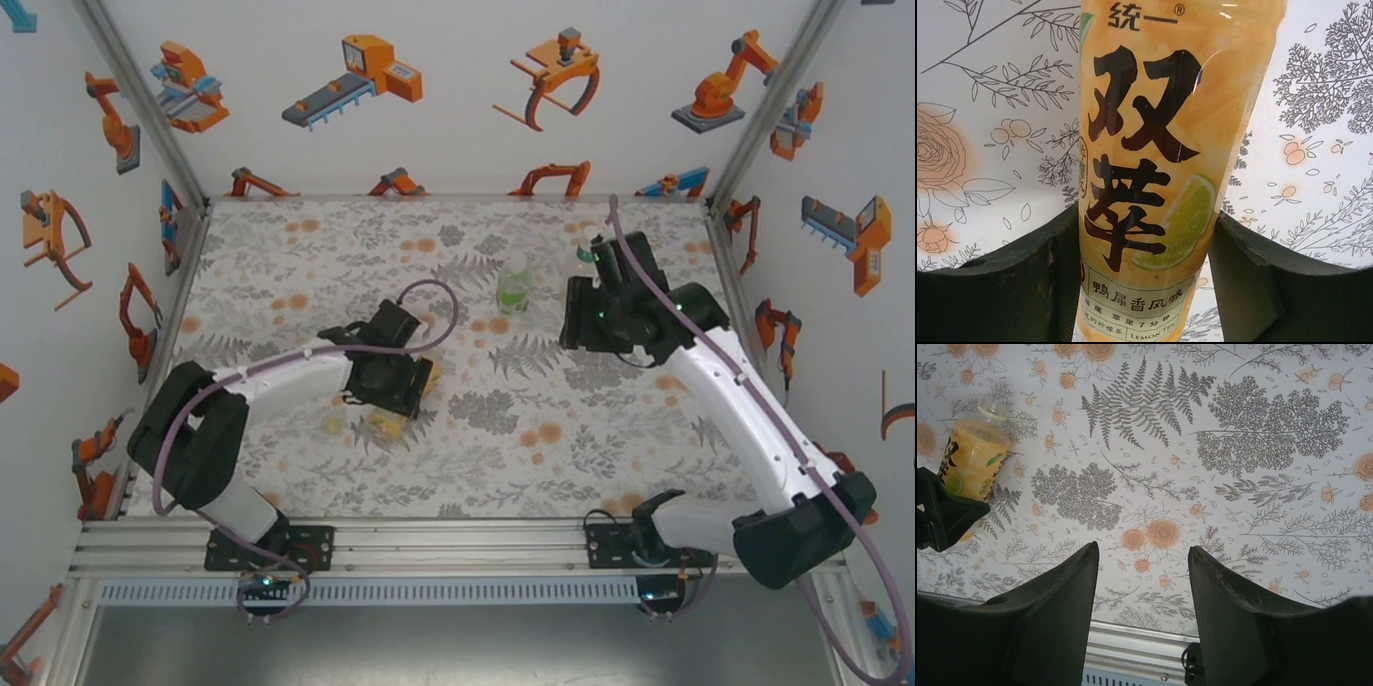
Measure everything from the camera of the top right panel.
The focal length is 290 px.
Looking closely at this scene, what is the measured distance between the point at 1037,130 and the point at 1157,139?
80mm

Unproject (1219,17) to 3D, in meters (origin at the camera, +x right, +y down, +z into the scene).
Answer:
(0.018, -0.037, 0.070)

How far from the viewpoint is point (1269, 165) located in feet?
0.545

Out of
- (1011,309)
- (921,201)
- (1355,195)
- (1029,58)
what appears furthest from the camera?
(1355,195)

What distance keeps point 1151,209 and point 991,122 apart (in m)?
0.091

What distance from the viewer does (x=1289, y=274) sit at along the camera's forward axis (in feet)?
0.196

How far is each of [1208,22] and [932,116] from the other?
12.7 centimetres

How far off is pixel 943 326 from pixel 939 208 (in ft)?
0.411

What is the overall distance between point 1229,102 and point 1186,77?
0.049 feet

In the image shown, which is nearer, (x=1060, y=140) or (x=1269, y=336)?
(x=1269, y=336)

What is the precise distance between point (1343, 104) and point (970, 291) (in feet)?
0.591

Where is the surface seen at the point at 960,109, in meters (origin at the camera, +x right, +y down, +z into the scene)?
(-0.083, -0.028, 0.129)

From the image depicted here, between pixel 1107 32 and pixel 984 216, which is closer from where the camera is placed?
pixel 1107 32

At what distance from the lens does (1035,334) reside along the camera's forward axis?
81mm

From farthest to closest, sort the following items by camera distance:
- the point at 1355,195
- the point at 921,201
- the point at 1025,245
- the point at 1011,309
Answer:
the point at 1355,195, the point at 921,201, the point at 1025,245, the point at 1011,309

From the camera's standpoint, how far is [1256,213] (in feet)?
0.601

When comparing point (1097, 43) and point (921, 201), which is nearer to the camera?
point (1097, 43)

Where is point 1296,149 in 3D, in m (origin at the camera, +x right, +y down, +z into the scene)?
(0.086, -0.012, 0.163)

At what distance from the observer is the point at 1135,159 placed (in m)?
0.085

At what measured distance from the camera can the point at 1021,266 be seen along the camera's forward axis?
7.4cm

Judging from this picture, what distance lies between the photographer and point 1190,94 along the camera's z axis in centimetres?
7.7

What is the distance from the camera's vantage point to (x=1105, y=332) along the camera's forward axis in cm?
11.8

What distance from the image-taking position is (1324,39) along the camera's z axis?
5.30 inches
